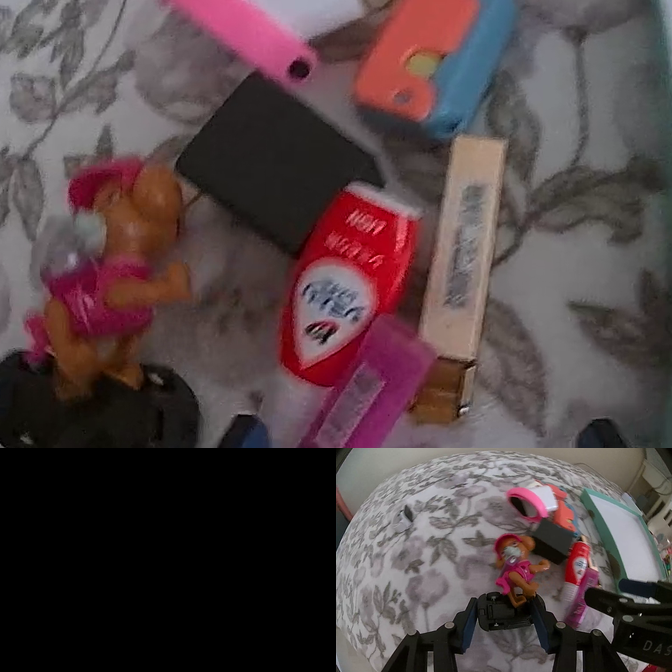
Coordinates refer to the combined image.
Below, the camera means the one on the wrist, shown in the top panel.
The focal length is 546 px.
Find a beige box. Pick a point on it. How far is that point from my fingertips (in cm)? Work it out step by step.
Where the fingertips would meet: pixel (422, 428), depth ≈ 12.9 cm
Beige box: pixel (463, 266), depth ≈ 14.3 cm
Forward = object depth - fingertip depth = 14.3 - 12.9 = 1.4 cm
Right of the fingertips ≈ 1.1 cm
Down from the fingertips ≈ -4.0 cm
Distance = sqrt(forward^2 + right^2 + down^2) = sqrt(1.4^2 + 1.1^2 + (-4.0)^2) = 4.4 cm
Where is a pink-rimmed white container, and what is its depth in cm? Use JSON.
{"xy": [276, 9], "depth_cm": 15.3}
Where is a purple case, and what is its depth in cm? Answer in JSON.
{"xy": [351, 440], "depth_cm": 13.2}
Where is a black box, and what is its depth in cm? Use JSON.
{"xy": [276, 162], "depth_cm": 15.0}
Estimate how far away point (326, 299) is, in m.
0.136
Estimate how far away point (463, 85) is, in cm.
15.9
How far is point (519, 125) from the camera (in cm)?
17.2
